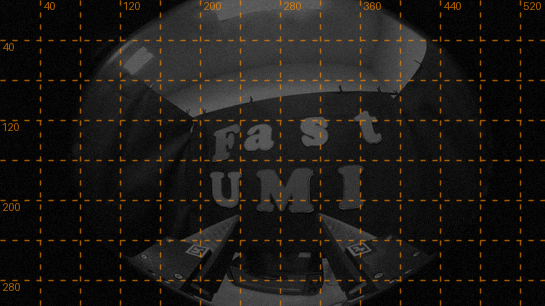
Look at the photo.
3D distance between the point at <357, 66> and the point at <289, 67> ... 51.4 inches
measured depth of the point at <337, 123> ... 33.1 inches
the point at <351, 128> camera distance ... 31.4 inches
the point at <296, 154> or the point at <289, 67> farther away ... the point at <289, 67>
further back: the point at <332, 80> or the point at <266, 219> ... the point at <332, 80>
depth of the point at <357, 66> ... 70.5 inches
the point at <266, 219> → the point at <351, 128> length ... 32.4 inches
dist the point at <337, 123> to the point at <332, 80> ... 58.1 inches
